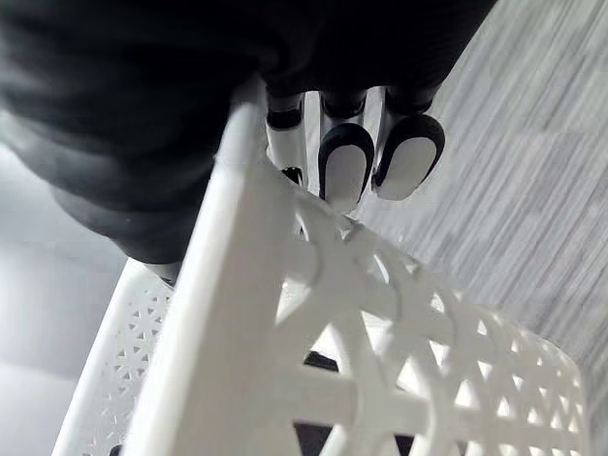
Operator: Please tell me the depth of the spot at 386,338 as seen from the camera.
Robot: about 7.2cm
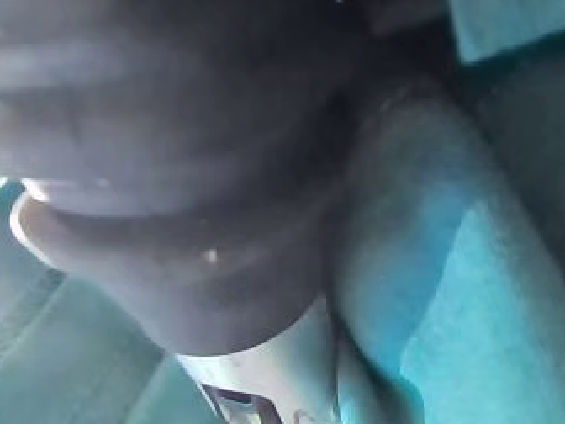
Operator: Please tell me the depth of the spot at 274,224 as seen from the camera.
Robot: about 7.5cm
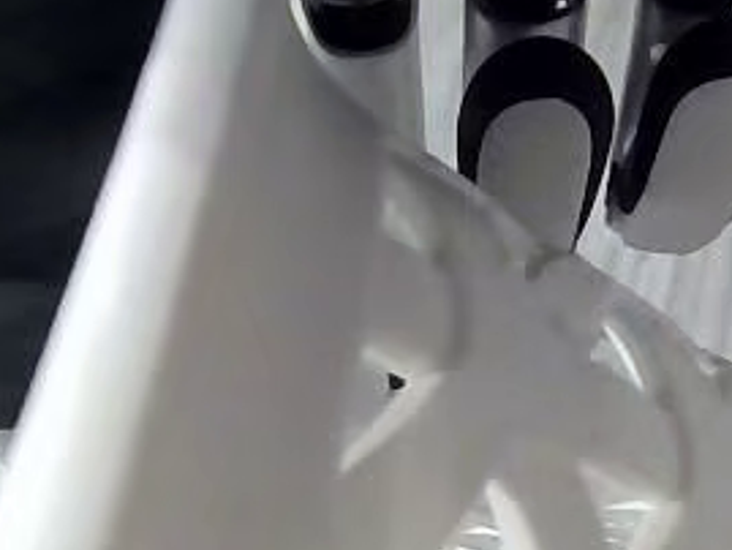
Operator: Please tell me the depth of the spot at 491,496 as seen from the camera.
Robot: about 6.3cm
